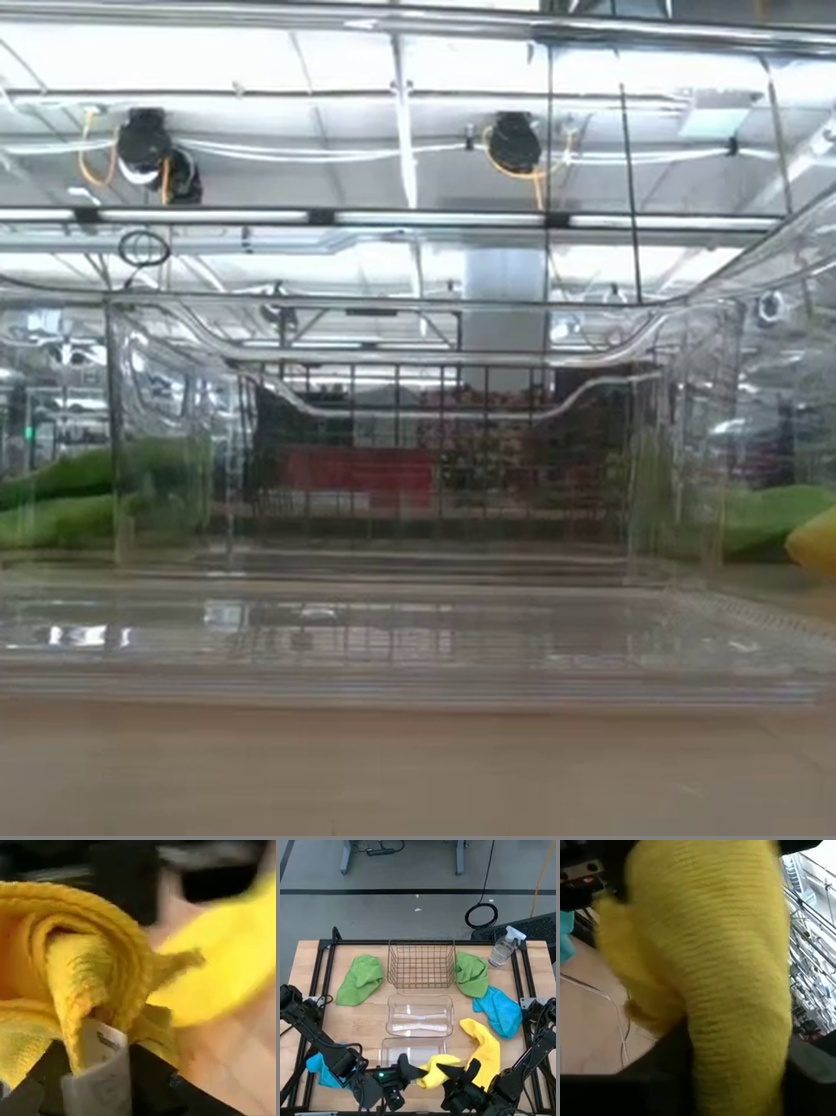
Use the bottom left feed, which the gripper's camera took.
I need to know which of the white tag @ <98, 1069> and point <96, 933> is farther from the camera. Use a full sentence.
Of the white tag @ <98, 1069> and point <96, 933>, the more remote from the camera is point <96, 933>.
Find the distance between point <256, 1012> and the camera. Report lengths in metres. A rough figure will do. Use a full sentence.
From the lens, point <256, 1012> is about 0.39 metres away.
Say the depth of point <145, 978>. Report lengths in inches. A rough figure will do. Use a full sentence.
In this image, the depth of point <145, 978> is roughly 4 inches.
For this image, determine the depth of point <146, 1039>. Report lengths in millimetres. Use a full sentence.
Point <146, 1039> is at a depth of 99 millimetres.
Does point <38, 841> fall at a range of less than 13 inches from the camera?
Yep.
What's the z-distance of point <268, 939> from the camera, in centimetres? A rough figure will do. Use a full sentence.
Point <268, 939> has a depth from the camera of 37 centimetres.
